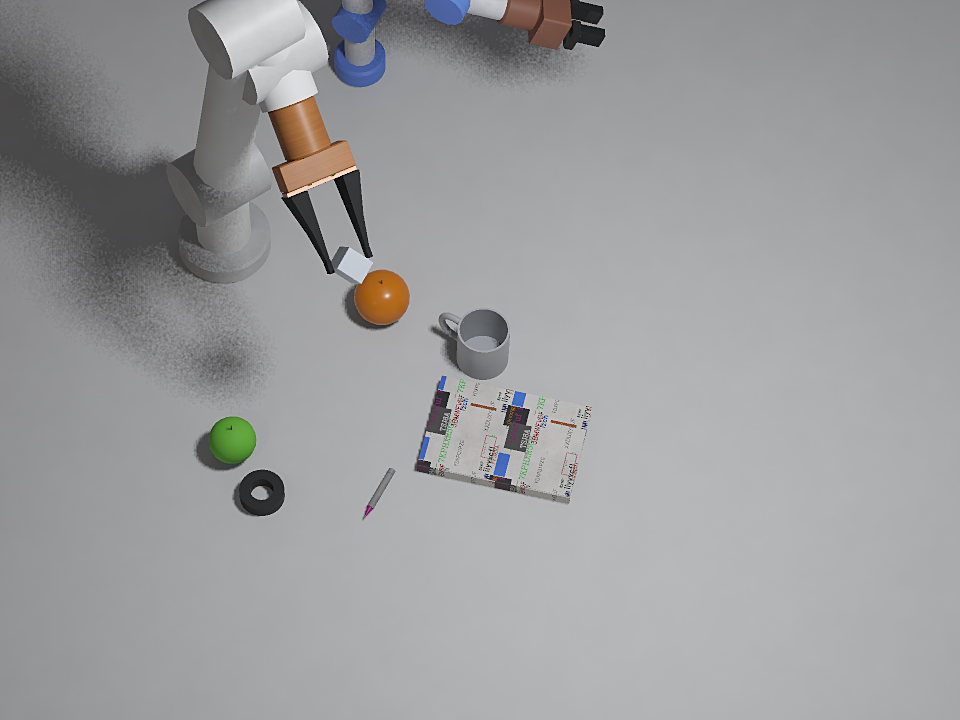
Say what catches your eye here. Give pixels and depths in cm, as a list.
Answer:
- block [351,265]: 395.1 cm
- pen [379,491]: 419.8 cm

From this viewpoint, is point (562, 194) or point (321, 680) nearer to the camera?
point (321, 680)

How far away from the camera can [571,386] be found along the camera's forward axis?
14.113ft

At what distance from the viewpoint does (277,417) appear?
167.91 inches

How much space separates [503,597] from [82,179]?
0.90m

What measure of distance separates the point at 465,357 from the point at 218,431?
36.1 cm

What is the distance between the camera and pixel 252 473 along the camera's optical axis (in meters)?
4.20

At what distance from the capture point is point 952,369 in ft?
14.21

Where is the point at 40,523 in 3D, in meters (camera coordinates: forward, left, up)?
(4.172, 0.597, -0.222)

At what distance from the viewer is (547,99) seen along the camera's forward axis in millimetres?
4553

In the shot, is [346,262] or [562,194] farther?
[562,194]

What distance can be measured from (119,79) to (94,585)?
83.7 centimetres

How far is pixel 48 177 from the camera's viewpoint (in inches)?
175.64

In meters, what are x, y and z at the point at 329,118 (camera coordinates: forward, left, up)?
(4.526, 0.222, 0.356)

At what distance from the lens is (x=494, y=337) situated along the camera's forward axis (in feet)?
14.21

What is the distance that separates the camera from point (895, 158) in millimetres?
4514

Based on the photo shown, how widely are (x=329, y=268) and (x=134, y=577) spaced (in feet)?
1.72

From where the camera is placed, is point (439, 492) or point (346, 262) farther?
point (439, 492)
